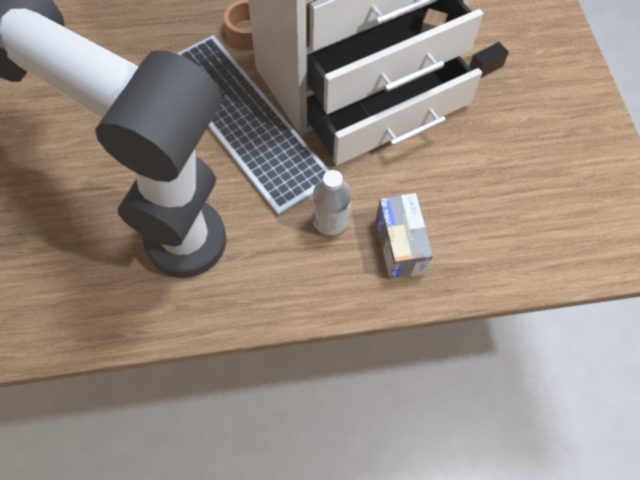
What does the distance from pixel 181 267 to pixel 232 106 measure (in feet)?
1.181

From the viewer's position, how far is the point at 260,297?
3.524 feet

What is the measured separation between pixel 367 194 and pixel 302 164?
0.134m

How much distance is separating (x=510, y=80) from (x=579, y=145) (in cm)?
19.7

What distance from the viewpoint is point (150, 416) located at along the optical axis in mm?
1835

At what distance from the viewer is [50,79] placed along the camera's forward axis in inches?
33.67

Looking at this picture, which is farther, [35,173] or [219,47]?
[219,47]

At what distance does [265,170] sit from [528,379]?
1.175 m

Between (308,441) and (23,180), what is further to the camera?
(308,441)

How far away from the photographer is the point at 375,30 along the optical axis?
1.178 m

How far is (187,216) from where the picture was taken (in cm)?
93.8

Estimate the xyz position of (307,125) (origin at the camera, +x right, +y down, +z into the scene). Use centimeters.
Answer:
(-2.4, -22.3, 121.6)

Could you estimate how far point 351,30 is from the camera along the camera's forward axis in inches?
40.18

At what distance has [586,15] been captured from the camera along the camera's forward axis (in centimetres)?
256.3

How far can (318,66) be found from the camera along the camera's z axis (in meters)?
1.046

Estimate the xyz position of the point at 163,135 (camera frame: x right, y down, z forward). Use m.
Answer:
(-0.178, -0.119, 0.710)
